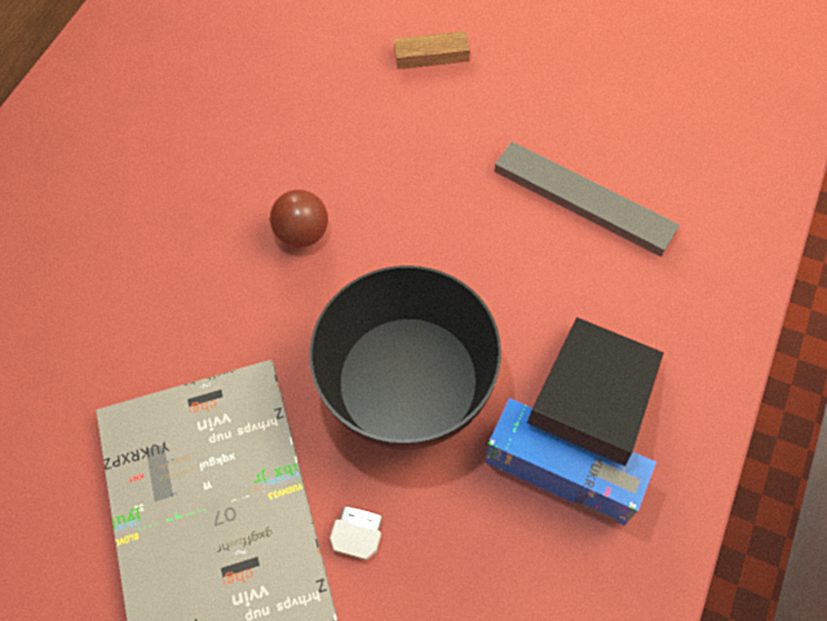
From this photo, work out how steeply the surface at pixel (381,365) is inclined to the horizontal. Approx. 0 deg
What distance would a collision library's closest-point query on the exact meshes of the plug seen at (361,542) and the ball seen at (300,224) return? Approx. 19.1 cm
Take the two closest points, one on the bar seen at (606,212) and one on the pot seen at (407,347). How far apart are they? Approx. 12.8 cm
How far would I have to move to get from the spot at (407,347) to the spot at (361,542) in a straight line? Approx. 13.7 cm
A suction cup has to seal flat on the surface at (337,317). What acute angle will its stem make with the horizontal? Approx. 11 deg
